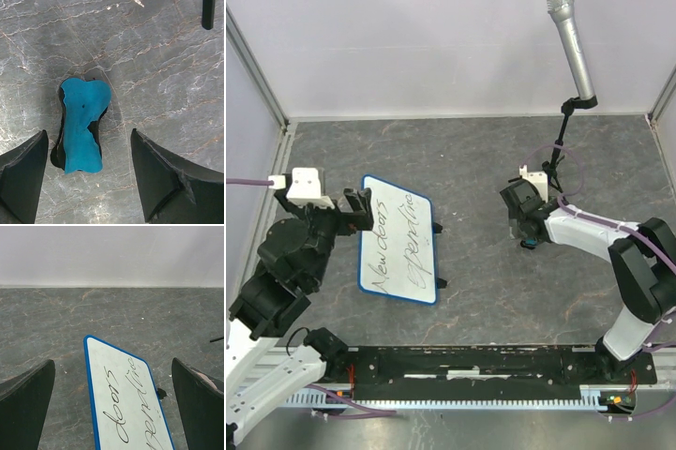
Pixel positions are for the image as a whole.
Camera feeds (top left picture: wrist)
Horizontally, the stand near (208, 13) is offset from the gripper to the right.
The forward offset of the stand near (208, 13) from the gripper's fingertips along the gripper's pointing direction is 7.7 cm.
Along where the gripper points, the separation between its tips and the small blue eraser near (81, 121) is 0.5 cm.
